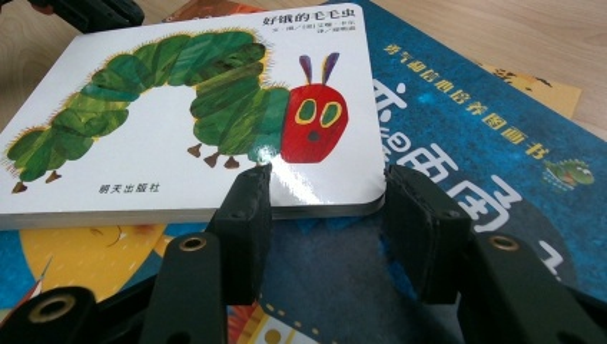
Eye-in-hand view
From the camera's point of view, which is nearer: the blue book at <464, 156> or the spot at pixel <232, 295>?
The spot at pixel <232, 295> is closer.
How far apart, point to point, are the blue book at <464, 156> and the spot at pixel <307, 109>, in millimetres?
roughly 64 millimetres
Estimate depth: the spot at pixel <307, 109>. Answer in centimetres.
I'd estimate 12.5 centimetres.
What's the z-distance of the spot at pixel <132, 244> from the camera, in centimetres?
Maybe 12.1 centimetres.
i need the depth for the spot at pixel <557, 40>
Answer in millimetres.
Roughly 188 millimetres.
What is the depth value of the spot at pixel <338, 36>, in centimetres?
Roughly 16.2 centimetres.
